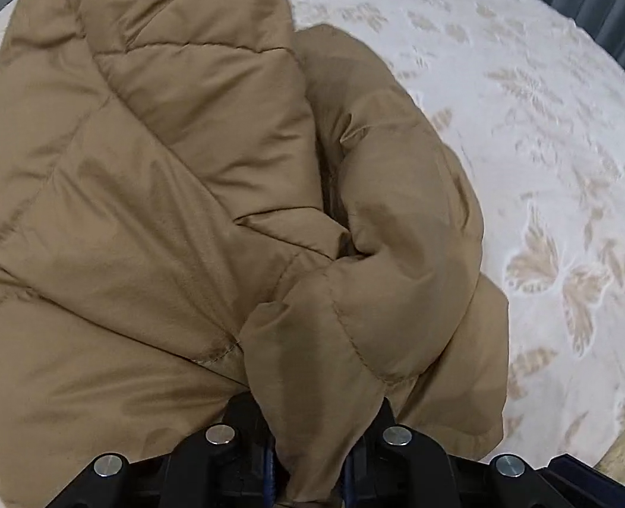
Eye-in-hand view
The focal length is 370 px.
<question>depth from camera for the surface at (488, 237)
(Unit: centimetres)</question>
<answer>26.9cm</answer>
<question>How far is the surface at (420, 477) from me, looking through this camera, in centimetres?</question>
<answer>6.3cm</answer>
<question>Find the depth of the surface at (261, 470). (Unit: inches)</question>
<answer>2.8in</answer>
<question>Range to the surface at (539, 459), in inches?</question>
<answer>7.2in</answer>
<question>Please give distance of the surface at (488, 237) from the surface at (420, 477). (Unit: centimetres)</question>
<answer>24.4cm</answer>
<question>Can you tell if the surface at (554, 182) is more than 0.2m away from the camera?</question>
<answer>yes</answer>
